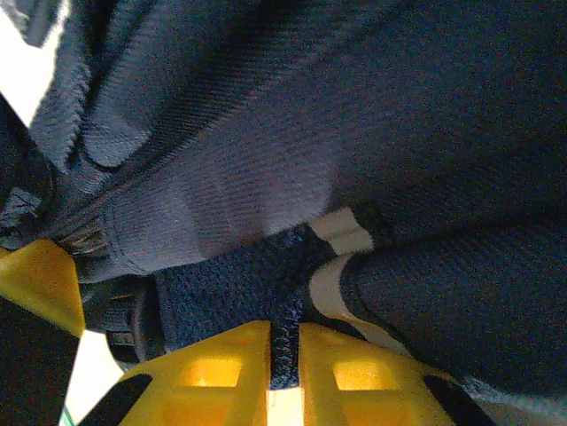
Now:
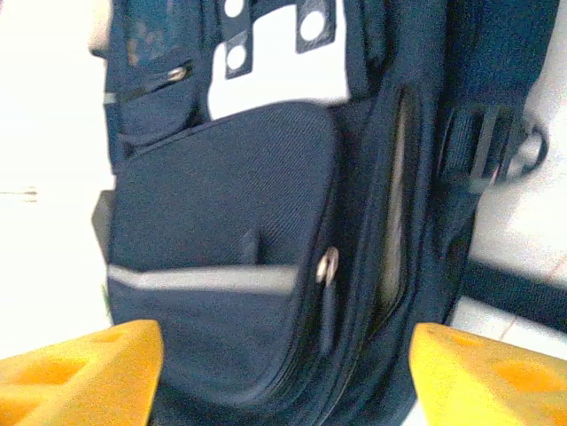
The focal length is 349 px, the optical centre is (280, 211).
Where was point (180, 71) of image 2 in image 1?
out of view
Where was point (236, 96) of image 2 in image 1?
out of view
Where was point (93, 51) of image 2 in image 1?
out of view
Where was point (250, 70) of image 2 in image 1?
out of view
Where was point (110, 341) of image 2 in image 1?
on the gripper
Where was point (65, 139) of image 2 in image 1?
out of view
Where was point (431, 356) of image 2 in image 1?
on the gripper
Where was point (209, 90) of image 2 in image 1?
out of view
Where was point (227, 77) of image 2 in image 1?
out of view
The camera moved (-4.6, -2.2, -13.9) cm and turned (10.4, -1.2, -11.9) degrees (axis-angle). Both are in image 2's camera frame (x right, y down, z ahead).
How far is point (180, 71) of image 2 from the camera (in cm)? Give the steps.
Match in image 1: out of view, so can't triangulate
Depth ≈ 27.4 cm
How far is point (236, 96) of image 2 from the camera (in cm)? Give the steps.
Match in image 1: out of view, so can't triangulate
Depth ≈ 22.9 cm
